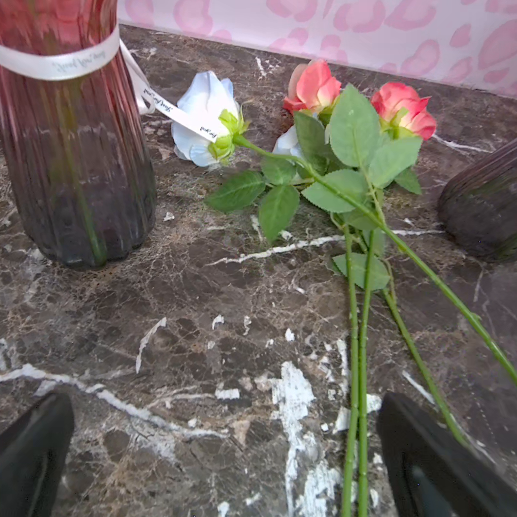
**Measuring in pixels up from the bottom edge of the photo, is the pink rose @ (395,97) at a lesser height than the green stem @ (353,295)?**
no

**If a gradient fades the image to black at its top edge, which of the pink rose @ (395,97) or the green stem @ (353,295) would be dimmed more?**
the pink rose

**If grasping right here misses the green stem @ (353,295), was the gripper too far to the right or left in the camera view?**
left

